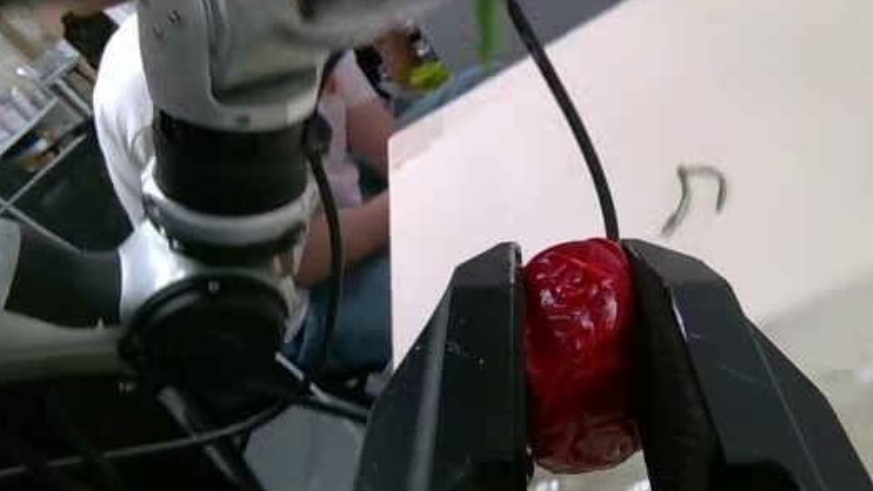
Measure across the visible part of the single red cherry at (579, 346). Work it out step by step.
Physical size ≈ 3.0 cm
Edge pixels: (576, 242), (584, 472)
Apparent size = √((584 - 576)² + (472 - 242)²) = 230 px
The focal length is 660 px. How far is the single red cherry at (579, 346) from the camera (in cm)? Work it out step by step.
Depth = focal length · physical size / apparent size = 660 · 3.0 / 230 = 8.6 cm
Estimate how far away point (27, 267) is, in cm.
24.6
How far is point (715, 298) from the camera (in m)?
0.07
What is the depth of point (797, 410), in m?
0.06
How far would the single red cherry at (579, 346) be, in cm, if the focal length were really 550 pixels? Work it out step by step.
Depth = focal length · physical size / apparent size = 550 · 3.0 / 230 = 7.2 cm
